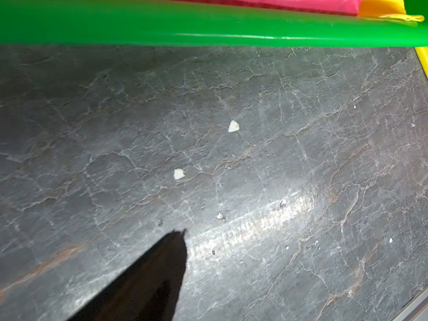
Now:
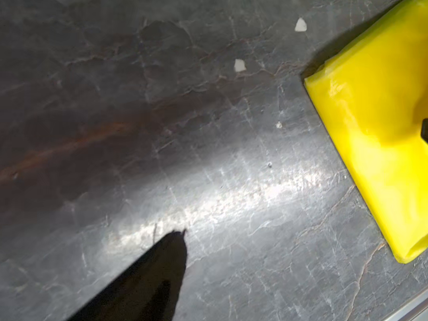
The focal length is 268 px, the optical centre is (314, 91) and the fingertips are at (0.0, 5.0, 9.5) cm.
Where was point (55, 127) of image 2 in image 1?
[15, 265]
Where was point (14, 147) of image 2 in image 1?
out of view
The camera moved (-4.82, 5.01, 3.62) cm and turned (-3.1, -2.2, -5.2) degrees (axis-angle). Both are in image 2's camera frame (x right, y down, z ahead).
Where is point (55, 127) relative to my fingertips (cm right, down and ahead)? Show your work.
Match in image 1: (15, 265)
Lens distortion: small, but non-square pixels can throw off triangulation
Depth by eye ≈ 11.9 cm
Right of the camera = (x - centre x) * depth / focal length = (55 - 314) * 11.9 / 268 = -11.5 cm
Down from the camera = (y - centre y) * depth / focal length = (127 - 91) * 11.9 / 268 = 1.6 cm
From the fingertips = (right, down, depth) - fingertips = (-11.5, 1.6, 11.9) - (0.0, 5.0, 9.5) = (-11.5, -3.4, 2.4) cm
Would closing now pinch that exact spot? no
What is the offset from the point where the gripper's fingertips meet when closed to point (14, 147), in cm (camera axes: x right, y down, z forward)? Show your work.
Match in image 1: out of view, so can't triangulate
Depth by eye ≈ 11.2 cm
Right of the camera ≈ -12.6 cm
Down from the camera ≈ 2.2 cm
From the fingertips = (right, down, depth) - fingertips = (-12.6, 2.2, 11.2) - (0.0, 5.0, 9.5) = (-12.6, -2.8, 1.7) cm
Would closing now pinch that exact spot? no
